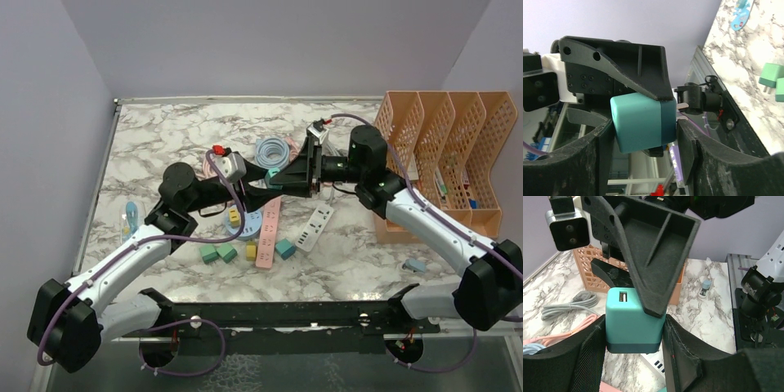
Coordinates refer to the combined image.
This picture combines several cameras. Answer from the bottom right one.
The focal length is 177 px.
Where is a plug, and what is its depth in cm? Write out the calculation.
Location: (632, 314)
Endpoints: (606, 320), (664, 320)
Span in the image = 664 - 606 = 58 px
Actual span ~ 3.9 cm
Distance = focal length * actual span / span in the image = 177 * 3.9 / 58 = 11.9 cm
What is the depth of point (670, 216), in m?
0.13
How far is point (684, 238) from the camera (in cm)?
13.9
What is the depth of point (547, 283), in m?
0.65
